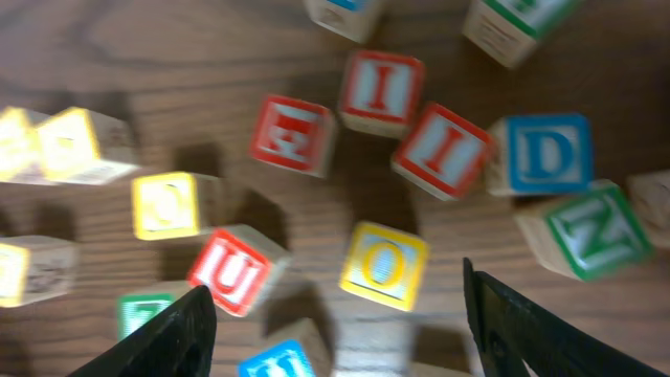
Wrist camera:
From the lens, point (305, 171) is about 15.0 centimetres away.
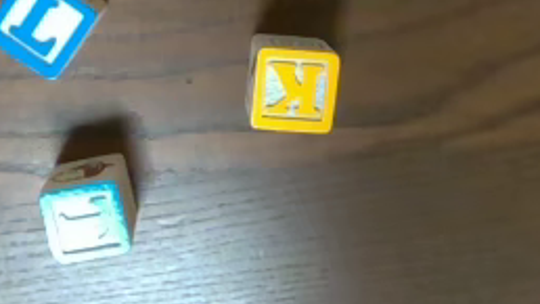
From the lens, point (377, 269) is about 31.1 centimetres away.
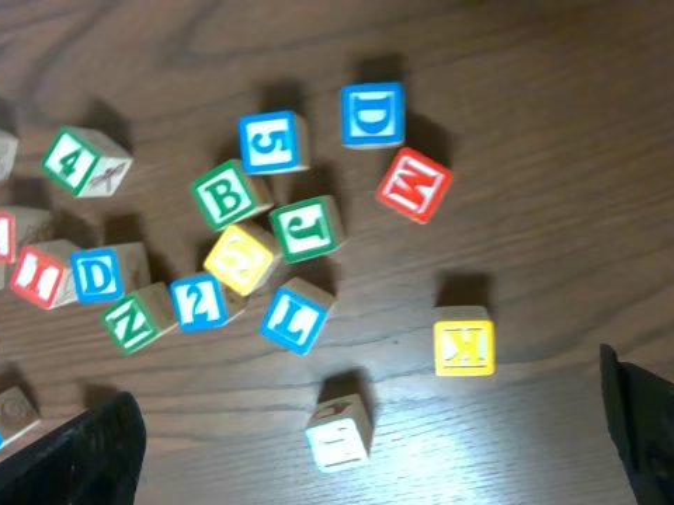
From the lens, point (129, 389) is about 31.6 centimetres away.
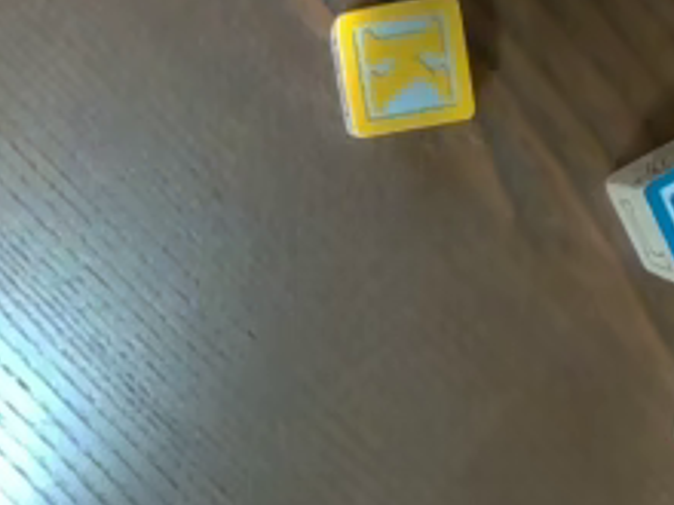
From the lens, point (252, 276) is about 27.7 centimetres away.
